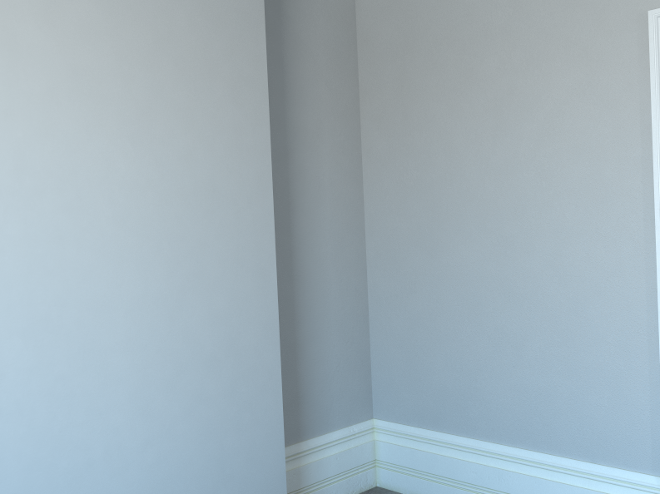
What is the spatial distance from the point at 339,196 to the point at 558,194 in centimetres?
114

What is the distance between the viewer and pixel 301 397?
367 cm

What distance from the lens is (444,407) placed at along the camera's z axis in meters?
3.74

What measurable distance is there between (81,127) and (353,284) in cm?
184

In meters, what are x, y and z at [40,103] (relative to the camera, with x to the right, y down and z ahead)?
(-0.97, -0.48, 2.42)

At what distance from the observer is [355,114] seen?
3993mm

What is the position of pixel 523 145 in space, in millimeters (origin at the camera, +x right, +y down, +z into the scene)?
(867, -459, 3366)

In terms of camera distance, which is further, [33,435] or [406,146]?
[406,146]

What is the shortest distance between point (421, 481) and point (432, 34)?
2.26 meters

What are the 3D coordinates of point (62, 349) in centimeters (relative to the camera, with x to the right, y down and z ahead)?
(-91, 35, 247)

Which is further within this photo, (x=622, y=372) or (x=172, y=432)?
(x=622, y=372)

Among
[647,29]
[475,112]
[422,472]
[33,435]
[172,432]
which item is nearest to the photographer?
[33,435]

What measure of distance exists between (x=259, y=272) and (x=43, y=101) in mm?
1122

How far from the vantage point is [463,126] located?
3.58 metres

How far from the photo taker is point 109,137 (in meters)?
2.61

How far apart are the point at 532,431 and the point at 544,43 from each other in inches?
68.2

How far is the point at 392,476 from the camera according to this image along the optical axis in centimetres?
394

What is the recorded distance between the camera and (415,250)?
12.5 feet

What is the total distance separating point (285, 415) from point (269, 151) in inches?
51.3

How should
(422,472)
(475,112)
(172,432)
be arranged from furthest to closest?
(422,472) > (475,112) > (172,432)

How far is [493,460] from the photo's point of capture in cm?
353

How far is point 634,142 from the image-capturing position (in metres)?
3.03
